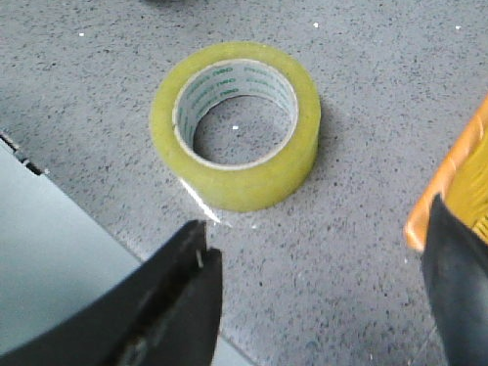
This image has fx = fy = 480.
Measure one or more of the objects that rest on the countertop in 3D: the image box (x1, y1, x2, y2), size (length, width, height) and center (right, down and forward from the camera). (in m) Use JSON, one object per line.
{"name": "yellow tape roll", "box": [150, 42, 321, 211], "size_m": [0.108, 0.107, 0.048], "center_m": [-0.002, -0.037, 0.337]}

